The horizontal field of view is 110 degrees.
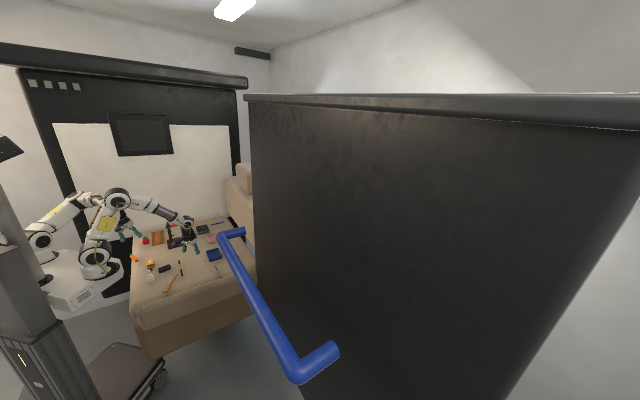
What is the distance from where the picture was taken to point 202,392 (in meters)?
1.54

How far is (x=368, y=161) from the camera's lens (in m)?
0.59

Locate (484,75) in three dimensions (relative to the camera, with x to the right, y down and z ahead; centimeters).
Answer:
(90.0, -68.1, 122.8)

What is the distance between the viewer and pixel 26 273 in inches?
34.43

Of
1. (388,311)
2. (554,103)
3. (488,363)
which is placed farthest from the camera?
(388,311)

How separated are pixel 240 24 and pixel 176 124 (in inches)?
48.57

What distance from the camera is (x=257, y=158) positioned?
123.0 cm

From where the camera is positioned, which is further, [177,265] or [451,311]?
[177,265]

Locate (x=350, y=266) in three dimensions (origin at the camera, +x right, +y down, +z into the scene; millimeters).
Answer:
(99, 216, 731)

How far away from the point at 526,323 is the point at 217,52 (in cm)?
353.6

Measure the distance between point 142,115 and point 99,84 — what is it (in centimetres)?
26.5

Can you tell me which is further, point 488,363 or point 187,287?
point 187,287

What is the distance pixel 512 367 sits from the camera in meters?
0.41

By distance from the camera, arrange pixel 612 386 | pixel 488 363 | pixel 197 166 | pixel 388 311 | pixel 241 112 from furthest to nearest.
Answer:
pixel 241 112 > pixel 197 166 > pixel 612 386 > pixel 388 311 > pixel 488 363

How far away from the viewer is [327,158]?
0.73 meters

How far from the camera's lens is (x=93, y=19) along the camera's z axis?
2130 mm

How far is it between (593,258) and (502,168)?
0.16m

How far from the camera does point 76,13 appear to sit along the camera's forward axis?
2.06 meters

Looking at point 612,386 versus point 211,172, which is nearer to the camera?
point 612,386

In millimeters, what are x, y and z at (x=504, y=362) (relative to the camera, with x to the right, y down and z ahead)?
(339, 298, 412)

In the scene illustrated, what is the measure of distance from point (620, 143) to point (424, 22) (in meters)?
1.60

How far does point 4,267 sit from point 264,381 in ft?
5.04

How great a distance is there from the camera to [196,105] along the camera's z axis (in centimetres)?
182.5
